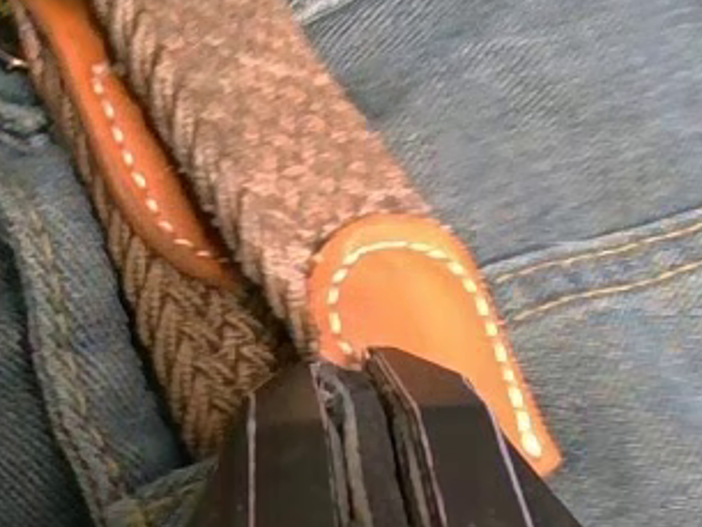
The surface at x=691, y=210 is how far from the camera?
That's 0.15 m.
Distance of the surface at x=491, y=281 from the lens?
Maybe 0.14 m.
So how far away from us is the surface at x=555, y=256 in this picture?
It's roughly 0.14 m from the lens.
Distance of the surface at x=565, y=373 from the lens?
Around 0.13 m.
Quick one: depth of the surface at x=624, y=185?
I'd estimate 0.15 m.
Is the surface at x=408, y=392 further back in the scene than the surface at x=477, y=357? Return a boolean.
False
